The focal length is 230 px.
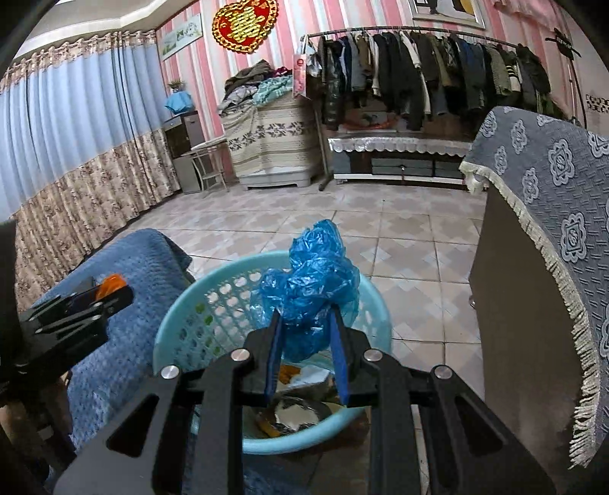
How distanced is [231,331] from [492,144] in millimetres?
745

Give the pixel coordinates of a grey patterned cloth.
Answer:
(552, 198)

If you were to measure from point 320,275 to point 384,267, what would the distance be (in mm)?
945

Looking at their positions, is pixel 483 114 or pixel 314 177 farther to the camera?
pixel 314 177

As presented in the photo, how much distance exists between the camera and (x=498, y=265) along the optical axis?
47.5 centimetres

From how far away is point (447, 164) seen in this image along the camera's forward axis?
59.72 inches

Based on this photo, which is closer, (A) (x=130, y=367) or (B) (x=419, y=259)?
(A) (x=130, y=367)

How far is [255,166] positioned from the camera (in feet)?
6.582

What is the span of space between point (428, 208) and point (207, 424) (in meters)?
1.600

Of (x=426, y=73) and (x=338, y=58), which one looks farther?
(x=338, y=58)

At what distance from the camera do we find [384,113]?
1744mm

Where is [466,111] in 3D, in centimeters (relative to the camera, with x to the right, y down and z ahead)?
(110.6, -95.4, 112.9)

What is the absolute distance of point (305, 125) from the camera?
1757 mm

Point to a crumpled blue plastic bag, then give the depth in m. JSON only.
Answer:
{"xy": [310, 289], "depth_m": 0.116}

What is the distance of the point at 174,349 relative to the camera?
0.231m

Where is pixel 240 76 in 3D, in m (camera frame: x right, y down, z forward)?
(-0.573, -1.521, 1.602)

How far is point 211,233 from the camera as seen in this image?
1.576 metres

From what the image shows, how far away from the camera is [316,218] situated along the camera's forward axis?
4.890 ft

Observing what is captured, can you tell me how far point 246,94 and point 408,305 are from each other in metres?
1.930
